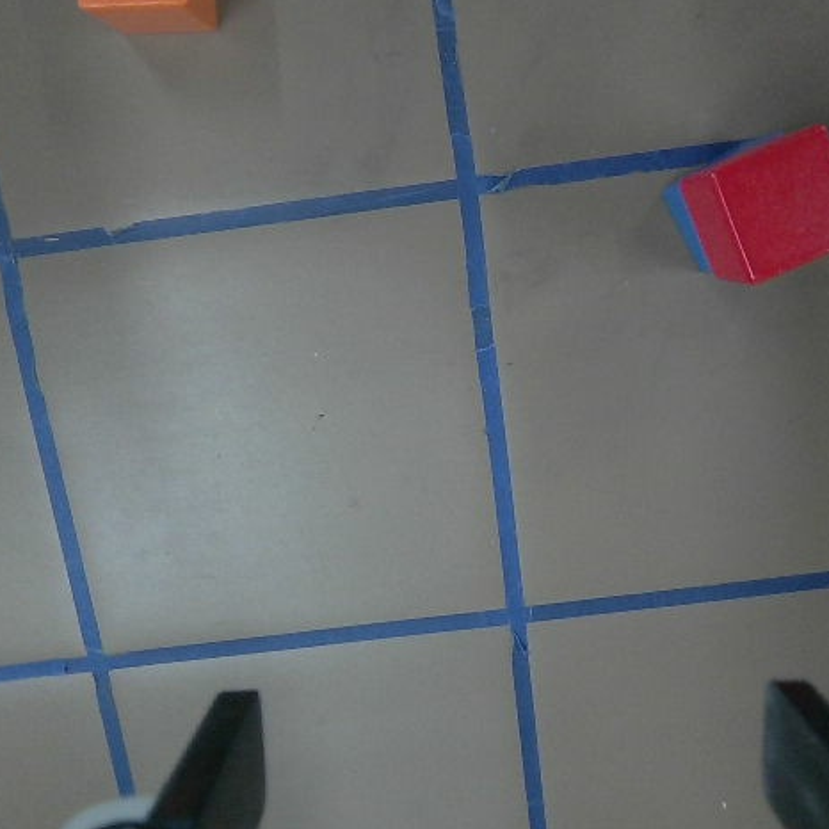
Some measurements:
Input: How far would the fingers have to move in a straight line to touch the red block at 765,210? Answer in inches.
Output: 9.9
